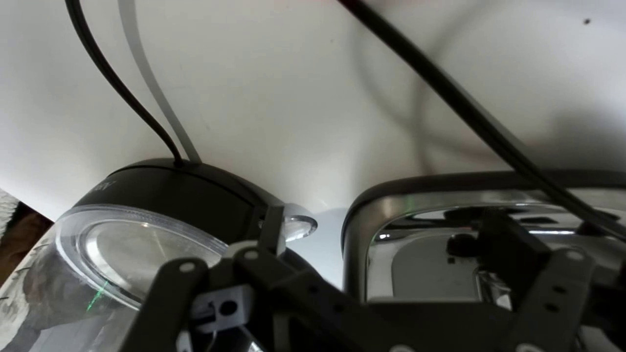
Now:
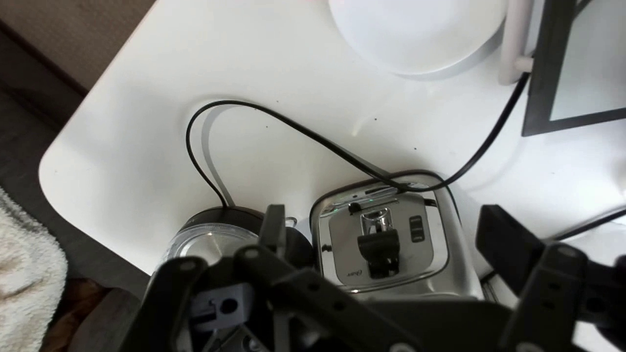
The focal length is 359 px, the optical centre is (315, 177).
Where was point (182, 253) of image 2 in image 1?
[89, 240]
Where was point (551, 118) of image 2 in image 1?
out of view
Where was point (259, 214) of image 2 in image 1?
[248, 192]
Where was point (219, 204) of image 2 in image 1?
[167, 154]
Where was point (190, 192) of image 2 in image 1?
[115, 123]
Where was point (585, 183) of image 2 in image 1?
out of view
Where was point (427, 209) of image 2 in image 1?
out of view
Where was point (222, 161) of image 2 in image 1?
[173, 70]
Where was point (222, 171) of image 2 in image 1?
[174, 93]
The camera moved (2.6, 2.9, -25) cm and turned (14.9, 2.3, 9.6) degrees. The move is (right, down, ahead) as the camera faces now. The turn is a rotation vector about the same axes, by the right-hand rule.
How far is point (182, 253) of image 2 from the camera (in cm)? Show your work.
In image 1: (89, 240)
Lens distortion: small
Corrected for the turn = (89, 240) rotated by (-14.9, -2.3, -9.6) degrees = (68, 391)
Disparity in y = 391 - 253 = 138 px
Pixels from centre = 391 - 177 = 214 px
Depth = (focal length * move down - pixels from centre * move ahead) / disparity = (359 * 2.9 - 214 * (-25)) / 138 = (1041.1 - (-5350)) / 138 = 6391.1 / 138 = 46.3 cm
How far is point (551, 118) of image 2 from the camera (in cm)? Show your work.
In image 1: out of view, so can't triangulate
Estimated depth ~ 35.2 cm
